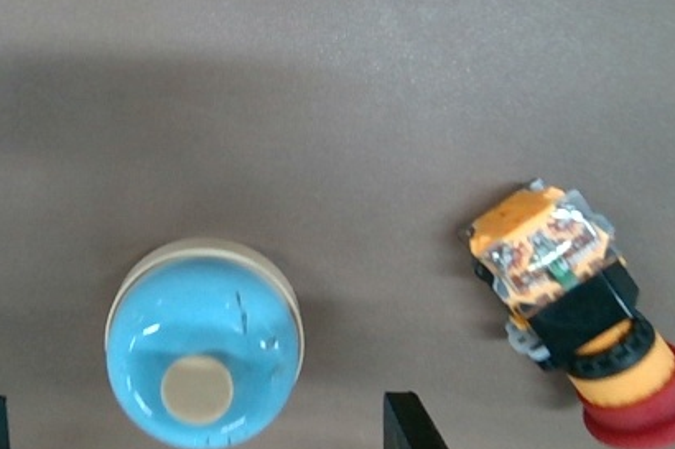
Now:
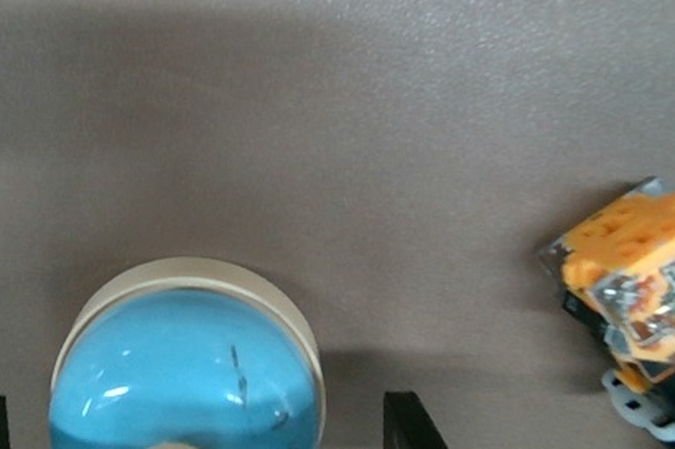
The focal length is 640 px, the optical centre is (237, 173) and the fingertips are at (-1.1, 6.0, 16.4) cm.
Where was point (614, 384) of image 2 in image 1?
[511, 327]
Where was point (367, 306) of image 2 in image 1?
[333, 273]
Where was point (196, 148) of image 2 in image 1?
[210, 159]
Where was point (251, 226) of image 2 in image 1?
[249, 214]
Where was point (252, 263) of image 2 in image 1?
[250, 241]
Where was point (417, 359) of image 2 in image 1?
[369, 311]
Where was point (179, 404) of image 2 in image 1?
[201, 332]
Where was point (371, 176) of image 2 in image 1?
[335, 179]
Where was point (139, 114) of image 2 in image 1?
[168, 134]
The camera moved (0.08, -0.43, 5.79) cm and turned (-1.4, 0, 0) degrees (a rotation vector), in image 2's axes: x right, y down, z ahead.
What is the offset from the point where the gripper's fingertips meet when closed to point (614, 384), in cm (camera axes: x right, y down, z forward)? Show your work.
In image 1: (511, 327)
Lens distortion: small
Corrected for the turn = (511, 327) rotated by (1.4, 0, 0) degrees = (509, 311)
Parallax in x = 509 - 614 = -105 px
Pixels from centre = 509 - 237 = 272 px
Depth = (focal length × move right - pixels from centre × move ahead) / parallax = (640 × 0.08 - 272 × 5.79) / (-105) = (51.2 - 1574.88) / (-105) = -1523.68 / (-105) = 14.5 cm
Right of the camera ≈ 8.7 cm
Down from the camera ≈ 4.8 cm
Offset = (right, down, depth) - fingertips = (8.7, 4.8, 14.5) - (-1.1, 6.0, 16.4) = (9.8, -1.2, -1.9) cm
Would the fingertips close on that exact spot? no
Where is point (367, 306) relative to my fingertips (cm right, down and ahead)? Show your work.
In image 1: (333, 273)
Lens distortion: small
Corrected for the turn = (333, 273) rotated by (1.4, 0, 0) degrees = (333, 257)
Parallax in y = 257 - 306 = -49 px
Pixels from centre = 257 - 173 = 84 px
Depth = (focal length × move down - pixels from centre × move ahead) / parallax = (640 × (-0.43) - 84 × 5.79) / (-49) = (-275.2 - 486.36) / (-49) = -761.56 / (-49) = 15.5 cm
Right of the camera = (x - centre x) × depth / focal length = (367 - 237) × 15.5 / 640 = 3.1 cm
Down from the camera = (y - centre y) × depth / focal length = (306 - 173) × 15.5 / 640 = 3.2 cm
Offset = (right, down, depth) - fingertips = (3.1, 3.2, 15.5) - (-1.1, 6.0, 16.4) = (4.2, -2.8, -0.9) cm
Would the fingertips close on that exact spot? no
